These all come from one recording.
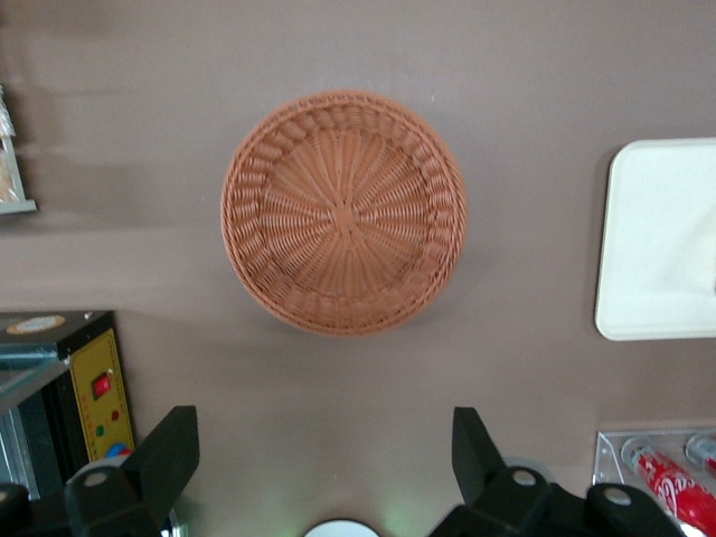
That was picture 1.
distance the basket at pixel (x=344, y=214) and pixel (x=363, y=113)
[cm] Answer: About 12.5 cm, straight-line.
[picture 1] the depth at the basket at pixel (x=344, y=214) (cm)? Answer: Looks like 55.8 cm.
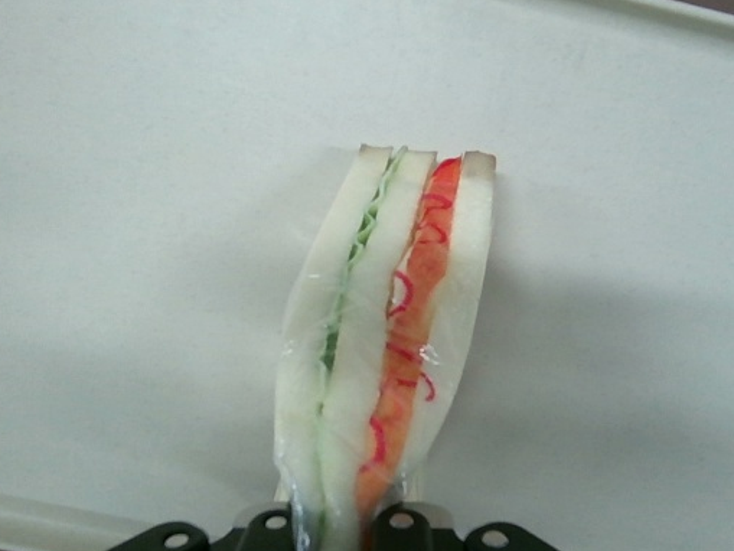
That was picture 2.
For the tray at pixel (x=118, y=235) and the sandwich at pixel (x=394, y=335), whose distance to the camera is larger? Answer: The tray is farther.
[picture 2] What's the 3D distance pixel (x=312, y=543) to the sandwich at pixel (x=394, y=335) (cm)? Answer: About 5.2 cm apart.
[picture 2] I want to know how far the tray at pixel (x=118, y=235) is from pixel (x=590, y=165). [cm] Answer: Somewhere around 18.3 cm.
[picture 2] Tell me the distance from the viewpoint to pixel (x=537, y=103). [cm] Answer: Around 20.3 cm.
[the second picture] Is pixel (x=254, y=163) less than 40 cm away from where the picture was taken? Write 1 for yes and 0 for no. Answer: 1
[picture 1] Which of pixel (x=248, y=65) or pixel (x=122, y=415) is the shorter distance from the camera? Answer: pixel (x=248, y=65)
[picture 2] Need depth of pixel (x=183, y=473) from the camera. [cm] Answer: Approximately 24.3 cm.
